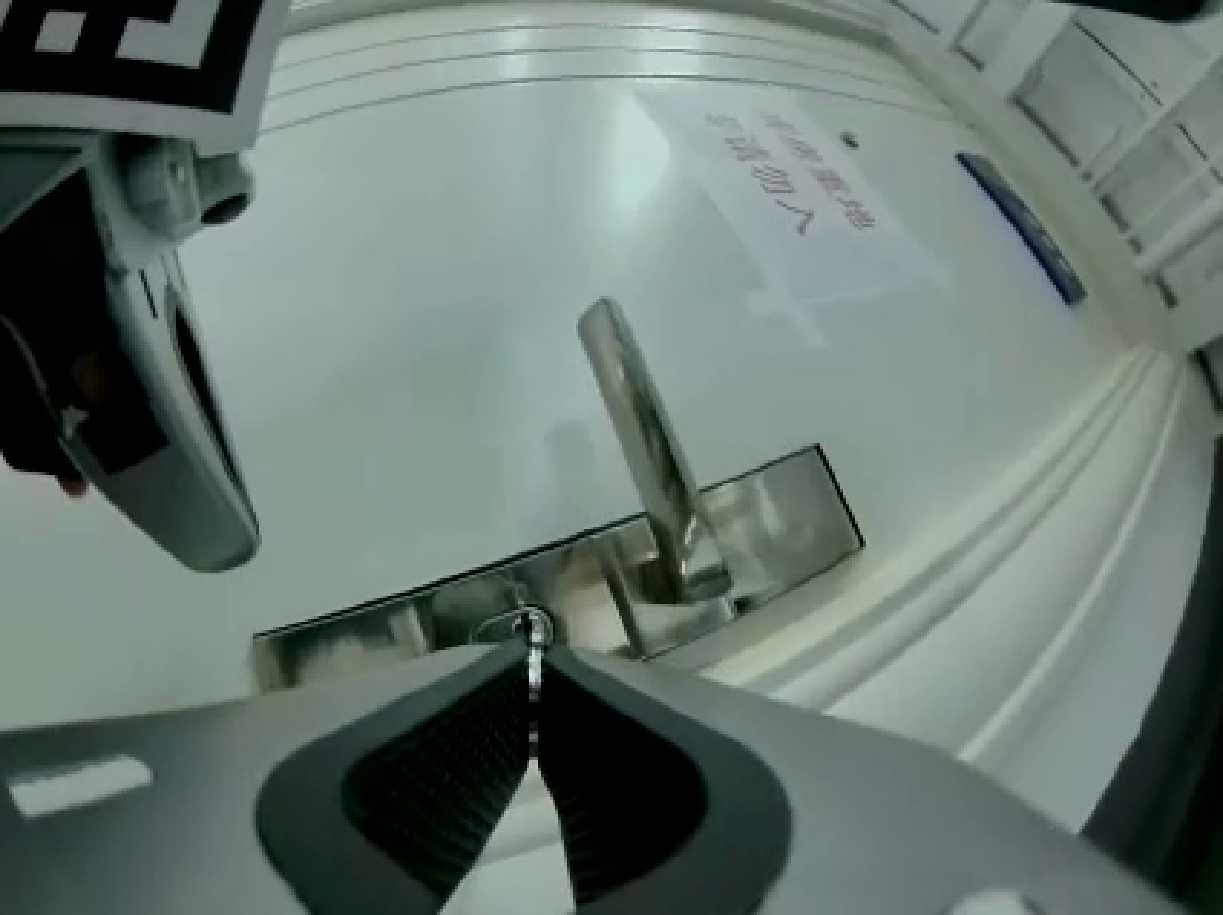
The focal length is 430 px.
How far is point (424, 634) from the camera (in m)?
0.186
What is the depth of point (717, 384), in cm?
25.8
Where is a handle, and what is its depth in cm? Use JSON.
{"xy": [692, 574], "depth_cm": 15.6}
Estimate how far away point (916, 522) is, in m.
0.234
